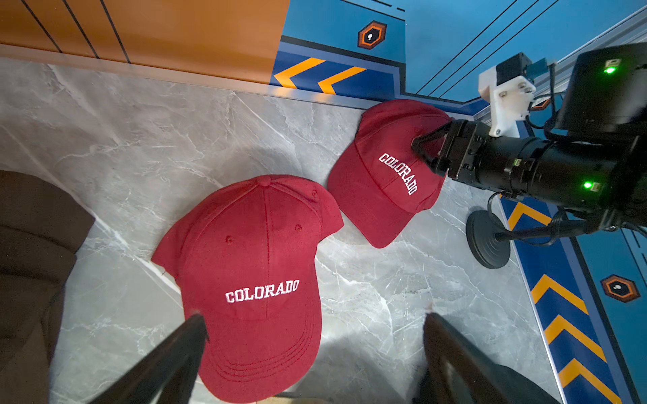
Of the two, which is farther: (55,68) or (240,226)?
(55,68)

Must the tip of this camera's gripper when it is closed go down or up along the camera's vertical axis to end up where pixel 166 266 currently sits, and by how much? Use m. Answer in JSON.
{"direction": "down", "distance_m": 0.021}

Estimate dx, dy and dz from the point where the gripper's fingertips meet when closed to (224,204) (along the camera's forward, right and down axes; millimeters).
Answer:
(141, -96, -45)

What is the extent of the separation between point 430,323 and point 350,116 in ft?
1.296

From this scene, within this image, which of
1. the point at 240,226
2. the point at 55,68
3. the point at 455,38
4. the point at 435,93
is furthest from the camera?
the point at 435,93

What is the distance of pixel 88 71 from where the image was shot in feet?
0.946

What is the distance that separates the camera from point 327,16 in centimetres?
31.0

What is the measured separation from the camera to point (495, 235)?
468mm

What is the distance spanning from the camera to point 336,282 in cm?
33.9

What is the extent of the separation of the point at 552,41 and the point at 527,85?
30.6cm

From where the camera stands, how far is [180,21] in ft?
0.933

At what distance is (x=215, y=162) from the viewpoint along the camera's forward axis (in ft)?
1.046

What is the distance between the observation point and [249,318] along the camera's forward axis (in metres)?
0.242

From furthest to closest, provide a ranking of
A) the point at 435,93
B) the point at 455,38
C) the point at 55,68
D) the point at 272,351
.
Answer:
the point at 435,93 > the point at 455,38 > the point at 55,68 > the point at 272,351

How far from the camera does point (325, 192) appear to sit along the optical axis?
302mm

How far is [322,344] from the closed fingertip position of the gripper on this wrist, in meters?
0.253

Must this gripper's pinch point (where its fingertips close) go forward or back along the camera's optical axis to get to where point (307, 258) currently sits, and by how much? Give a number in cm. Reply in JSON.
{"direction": "forward", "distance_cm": 15.7}

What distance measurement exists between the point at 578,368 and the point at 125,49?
998 millimetres

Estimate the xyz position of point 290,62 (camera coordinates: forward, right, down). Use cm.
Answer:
(37.0, -4.2, -20.8)

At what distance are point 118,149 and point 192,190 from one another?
96 mm

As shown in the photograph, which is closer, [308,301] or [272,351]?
[272,351]

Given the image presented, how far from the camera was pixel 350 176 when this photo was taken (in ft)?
1.194

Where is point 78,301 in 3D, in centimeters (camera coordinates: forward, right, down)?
(23.1, -24.3, 9.9)

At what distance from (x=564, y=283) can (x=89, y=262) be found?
0.852 metres

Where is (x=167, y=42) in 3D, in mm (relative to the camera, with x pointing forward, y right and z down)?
(306, -202, -198)

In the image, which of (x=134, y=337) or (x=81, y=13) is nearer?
(x=134, y=337)

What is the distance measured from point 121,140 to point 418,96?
54.6 cm
